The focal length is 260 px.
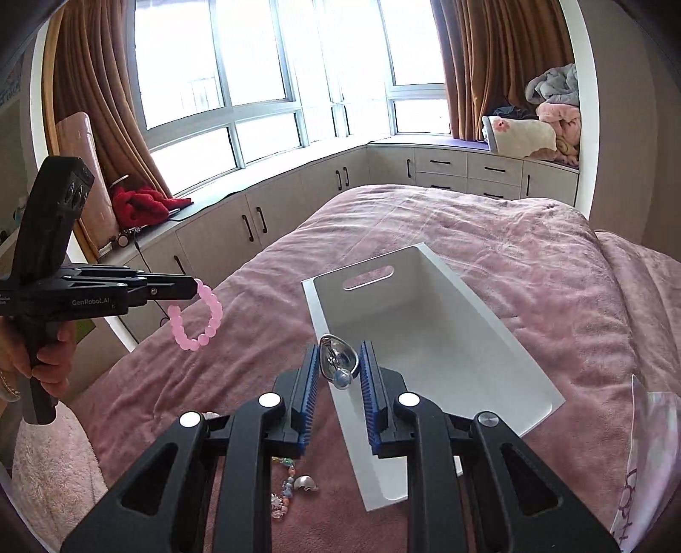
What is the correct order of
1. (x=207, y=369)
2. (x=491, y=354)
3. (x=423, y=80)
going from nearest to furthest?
(x=491, y=354), (x=207, y=369), (x=423, y=80)

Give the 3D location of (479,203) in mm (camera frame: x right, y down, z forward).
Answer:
(388, -223, 634)

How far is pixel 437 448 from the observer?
2.12 inches

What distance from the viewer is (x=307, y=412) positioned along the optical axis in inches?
2.94

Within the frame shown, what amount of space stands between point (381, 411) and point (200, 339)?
13.1cm

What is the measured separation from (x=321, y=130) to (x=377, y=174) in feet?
2.989

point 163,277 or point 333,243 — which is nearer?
point 163,277

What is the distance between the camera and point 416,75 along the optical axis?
1.609 m

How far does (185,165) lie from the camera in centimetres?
131.1

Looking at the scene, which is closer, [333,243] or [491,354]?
[491,354]

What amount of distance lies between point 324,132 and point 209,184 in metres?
1.361

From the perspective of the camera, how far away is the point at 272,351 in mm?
380

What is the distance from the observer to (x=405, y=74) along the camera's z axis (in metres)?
1.646

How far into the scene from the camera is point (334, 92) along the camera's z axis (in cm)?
204.8

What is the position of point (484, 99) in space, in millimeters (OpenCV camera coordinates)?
(994, -1264, 1265)

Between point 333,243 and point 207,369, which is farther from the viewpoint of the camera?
point 333,243

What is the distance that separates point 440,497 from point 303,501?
0.847 feet

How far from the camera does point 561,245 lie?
15.17 inches

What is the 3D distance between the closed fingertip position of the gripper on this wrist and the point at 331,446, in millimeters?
198

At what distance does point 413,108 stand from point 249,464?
8.082 ft

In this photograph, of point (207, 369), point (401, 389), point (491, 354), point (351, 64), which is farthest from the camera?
point (351, 64)

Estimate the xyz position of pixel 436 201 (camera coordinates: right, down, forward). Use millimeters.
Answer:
(271, -229, 675)

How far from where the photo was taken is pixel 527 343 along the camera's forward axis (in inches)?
11.34

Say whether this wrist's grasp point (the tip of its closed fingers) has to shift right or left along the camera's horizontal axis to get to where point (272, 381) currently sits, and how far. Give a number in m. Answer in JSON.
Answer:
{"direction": "left", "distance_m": 0.096}

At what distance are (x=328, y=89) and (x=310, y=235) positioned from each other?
7.332 ft

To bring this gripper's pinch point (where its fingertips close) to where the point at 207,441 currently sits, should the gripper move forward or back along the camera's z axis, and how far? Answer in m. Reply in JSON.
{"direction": "back", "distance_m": 0.071}

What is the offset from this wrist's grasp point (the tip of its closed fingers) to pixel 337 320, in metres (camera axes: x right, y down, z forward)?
(-0.005, 0.021, 0.269)
